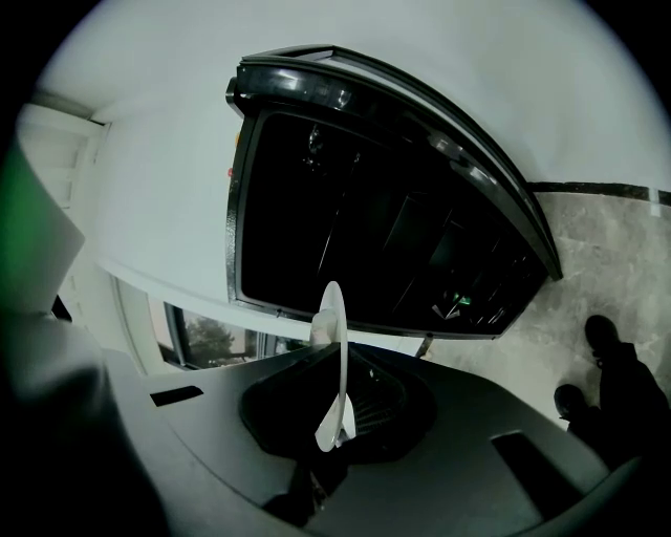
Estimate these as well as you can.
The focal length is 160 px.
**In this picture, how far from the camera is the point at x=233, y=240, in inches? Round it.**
9

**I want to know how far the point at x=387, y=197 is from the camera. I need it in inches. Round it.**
18

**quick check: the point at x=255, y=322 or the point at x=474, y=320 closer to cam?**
point at x=474, y=320

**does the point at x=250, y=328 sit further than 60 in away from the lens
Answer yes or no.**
No.

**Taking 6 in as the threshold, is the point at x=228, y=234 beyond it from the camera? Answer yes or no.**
Yes.

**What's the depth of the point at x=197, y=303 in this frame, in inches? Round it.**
24

